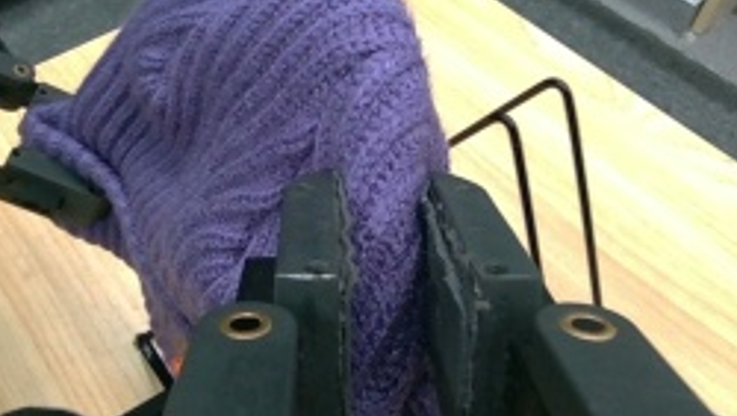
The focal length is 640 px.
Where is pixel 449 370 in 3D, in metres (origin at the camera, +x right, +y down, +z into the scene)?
(0.010, 0.021, 0.084)

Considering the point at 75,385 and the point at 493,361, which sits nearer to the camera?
the point at 493,361

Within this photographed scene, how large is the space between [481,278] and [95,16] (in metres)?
1.483

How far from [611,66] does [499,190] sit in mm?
1051

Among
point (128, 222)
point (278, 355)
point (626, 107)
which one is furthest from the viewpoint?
point (626, 107)

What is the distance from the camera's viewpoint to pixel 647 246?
393 millimetres

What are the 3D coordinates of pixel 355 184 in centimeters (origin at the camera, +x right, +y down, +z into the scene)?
(-0.2, -0.4, 10.3)

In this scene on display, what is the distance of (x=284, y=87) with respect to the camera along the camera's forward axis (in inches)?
4.87

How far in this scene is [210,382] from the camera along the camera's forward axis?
0.198 feet

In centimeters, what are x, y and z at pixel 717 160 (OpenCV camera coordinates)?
(22.8, -3.1, 43.2)

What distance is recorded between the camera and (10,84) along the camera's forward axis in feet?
0.712

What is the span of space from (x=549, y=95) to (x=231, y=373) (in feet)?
1.418

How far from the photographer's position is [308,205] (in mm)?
92

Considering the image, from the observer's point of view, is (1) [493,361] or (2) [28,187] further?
(2) [28,187]

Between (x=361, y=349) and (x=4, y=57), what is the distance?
0.191 meters

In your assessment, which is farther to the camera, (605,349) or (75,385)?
(75,385)

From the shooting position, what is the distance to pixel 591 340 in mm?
69

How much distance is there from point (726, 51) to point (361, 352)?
1.516m

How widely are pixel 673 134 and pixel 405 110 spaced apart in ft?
1.276

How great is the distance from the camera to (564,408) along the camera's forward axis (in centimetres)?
6.3

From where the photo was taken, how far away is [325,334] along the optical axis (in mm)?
77

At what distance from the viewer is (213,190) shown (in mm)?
143

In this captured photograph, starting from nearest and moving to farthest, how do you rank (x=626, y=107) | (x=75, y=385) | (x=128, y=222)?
(x=128, y=222), (x=75, y=385), (x=626, y=107)
